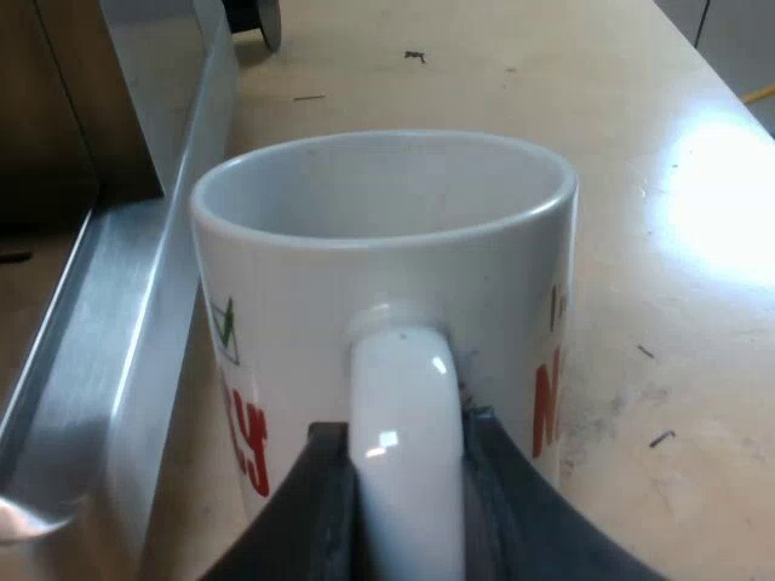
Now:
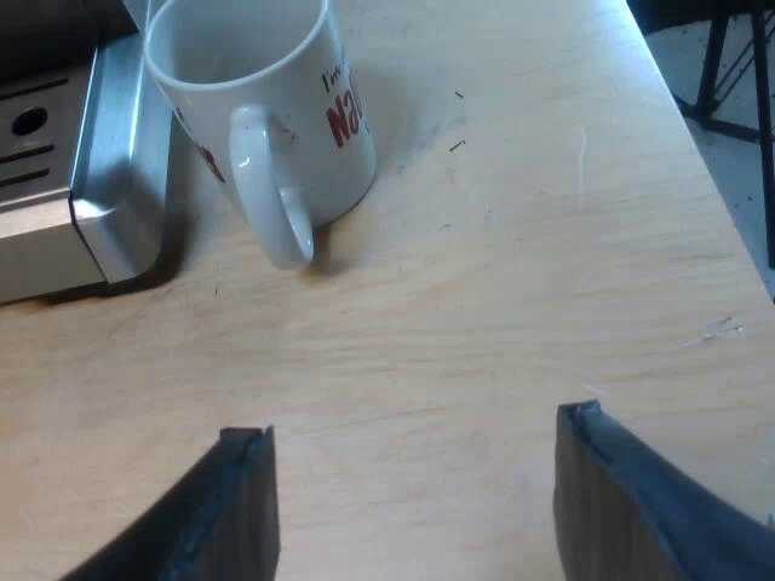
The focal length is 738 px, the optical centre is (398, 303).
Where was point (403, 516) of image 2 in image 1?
out of view
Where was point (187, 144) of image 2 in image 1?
[203, 370]
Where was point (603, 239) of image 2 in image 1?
out of view
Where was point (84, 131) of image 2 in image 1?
[37, 353]
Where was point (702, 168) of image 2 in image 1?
out of view
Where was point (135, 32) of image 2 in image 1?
[155, 196]
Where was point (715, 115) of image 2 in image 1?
hidden
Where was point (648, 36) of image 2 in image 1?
hidden
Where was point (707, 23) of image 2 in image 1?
hidden
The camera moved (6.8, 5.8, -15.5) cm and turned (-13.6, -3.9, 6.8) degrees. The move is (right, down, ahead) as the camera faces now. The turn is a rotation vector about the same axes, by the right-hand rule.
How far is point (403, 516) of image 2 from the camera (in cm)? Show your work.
Match in image 1: out of view, so can't triangulate
Depth ≈ 28.3 cm
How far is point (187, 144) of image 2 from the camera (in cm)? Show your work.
Match in image 1: (203, 370)
Lens distortion: small
With the camera's turn undone = (203, 370) rotated by (13.6, 3.9, -6.8) degrees = (254, 214)
Parallax in y = 214 − 144 = 70 px
Pixels from centre = 214 − 303 = -89 px
Depth = (focal length × move down − pixels from centre × move ahead) / parallax = (738 × 5.8 − (-89) × (-15.5)) / 70 = (4280.4 − 1379.5) / 70 = 2900.9 / 70 = 41.4 cm
